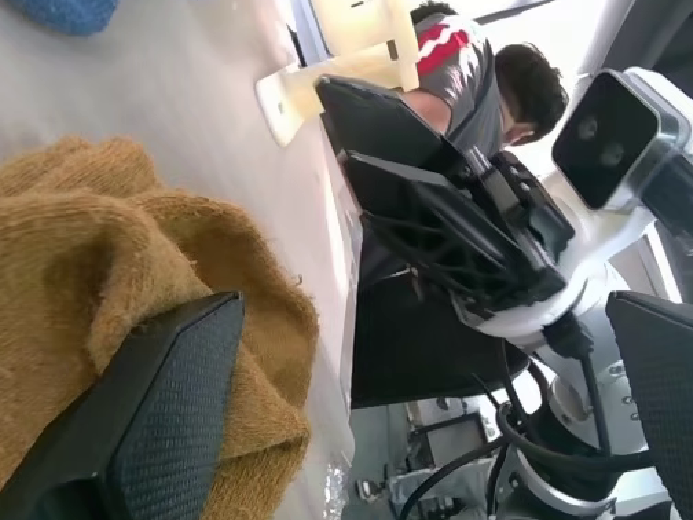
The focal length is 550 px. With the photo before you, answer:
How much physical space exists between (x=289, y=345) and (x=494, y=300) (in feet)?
0.280

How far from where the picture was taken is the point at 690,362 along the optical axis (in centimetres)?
7.3

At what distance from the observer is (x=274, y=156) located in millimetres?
349

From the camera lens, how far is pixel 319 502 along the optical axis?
0.232 meters

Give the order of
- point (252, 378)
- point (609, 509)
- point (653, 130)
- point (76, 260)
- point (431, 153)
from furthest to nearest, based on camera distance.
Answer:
point (609, 509) → point (431, 153) → point (653, 130) → point (252, 378) → point (76, 260)

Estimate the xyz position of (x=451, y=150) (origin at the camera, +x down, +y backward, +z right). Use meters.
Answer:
(-0.042, -0.210, 0.041)

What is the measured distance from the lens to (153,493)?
0.211ft

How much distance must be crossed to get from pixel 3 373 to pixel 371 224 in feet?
0.342

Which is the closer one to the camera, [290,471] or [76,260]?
[76,260]

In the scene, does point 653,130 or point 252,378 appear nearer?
point 252,378

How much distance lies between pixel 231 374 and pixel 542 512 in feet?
0.910

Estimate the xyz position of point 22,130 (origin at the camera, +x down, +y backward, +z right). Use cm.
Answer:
(-3.0, -12.9, -7.5)

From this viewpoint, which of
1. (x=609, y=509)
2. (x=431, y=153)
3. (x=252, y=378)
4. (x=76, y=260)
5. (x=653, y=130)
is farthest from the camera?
(x=609, y=509)

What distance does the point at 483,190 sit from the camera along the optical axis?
0.670 ft

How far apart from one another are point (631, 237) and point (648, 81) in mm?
56

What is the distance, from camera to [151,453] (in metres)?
0.065

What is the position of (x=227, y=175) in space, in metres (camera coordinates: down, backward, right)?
(-0.040, -0.258, -0.055)

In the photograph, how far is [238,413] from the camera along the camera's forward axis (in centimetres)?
9.8

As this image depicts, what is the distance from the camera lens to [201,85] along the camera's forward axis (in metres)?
0.261

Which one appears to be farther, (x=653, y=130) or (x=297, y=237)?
(x=297, y=237)

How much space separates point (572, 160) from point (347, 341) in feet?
0.674

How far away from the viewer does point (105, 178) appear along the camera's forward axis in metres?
0.110

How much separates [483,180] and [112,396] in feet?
0.550
